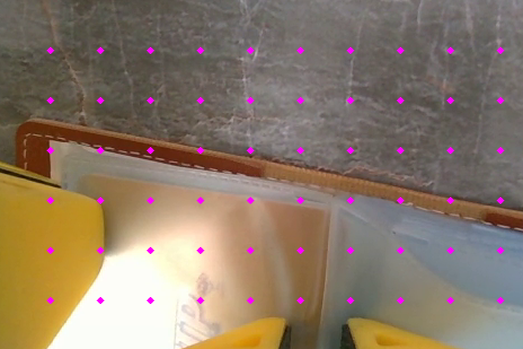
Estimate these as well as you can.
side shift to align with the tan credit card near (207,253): 2.4 cm left
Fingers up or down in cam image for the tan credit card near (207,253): up
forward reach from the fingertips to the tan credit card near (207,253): 0.8 cm
